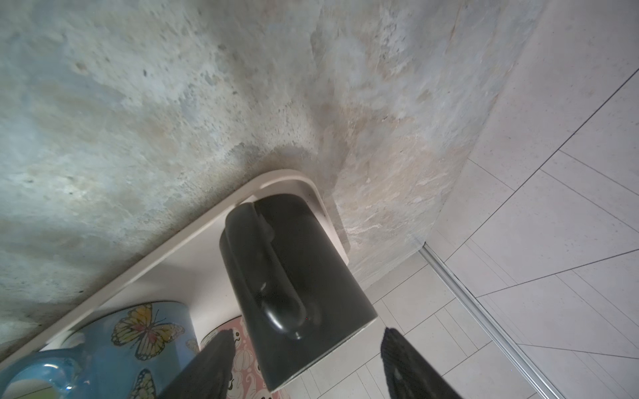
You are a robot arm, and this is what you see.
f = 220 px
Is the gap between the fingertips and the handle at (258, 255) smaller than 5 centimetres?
yes
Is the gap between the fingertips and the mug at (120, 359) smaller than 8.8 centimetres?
no
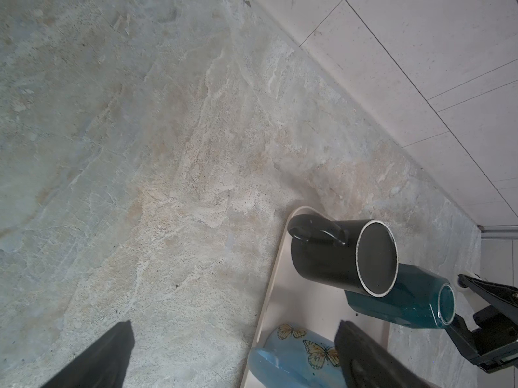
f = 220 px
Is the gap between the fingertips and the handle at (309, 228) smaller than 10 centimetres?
no
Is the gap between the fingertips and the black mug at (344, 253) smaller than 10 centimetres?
no
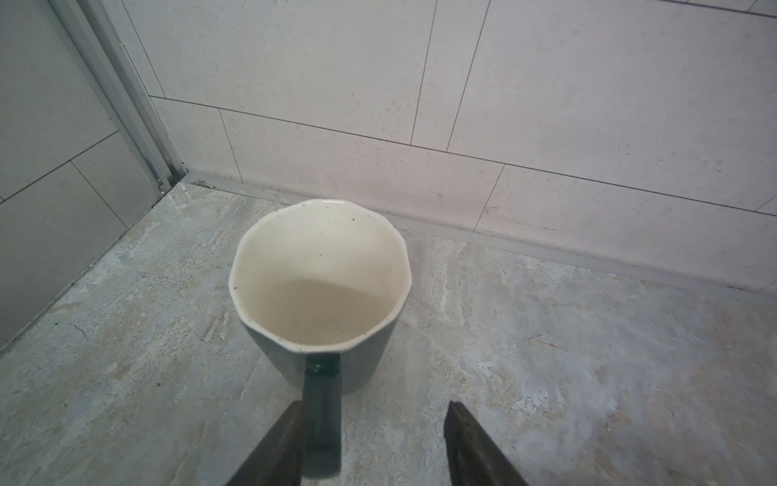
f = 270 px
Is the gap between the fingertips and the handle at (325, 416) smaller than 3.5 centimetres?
yes
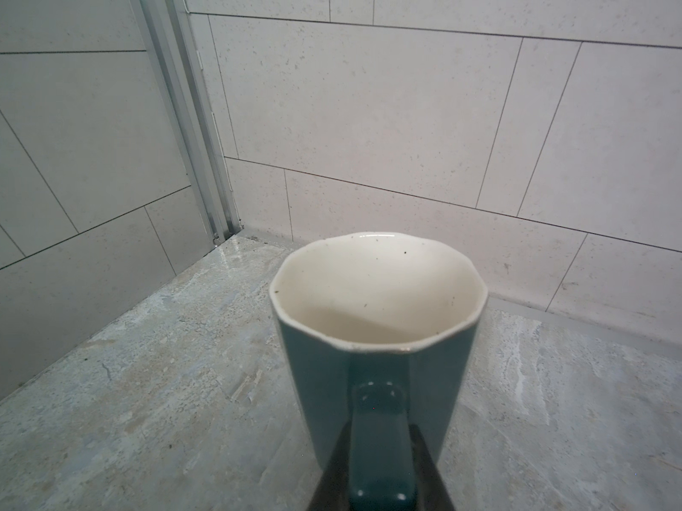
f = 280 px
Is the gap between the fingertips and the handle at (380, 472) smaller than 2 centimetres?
no
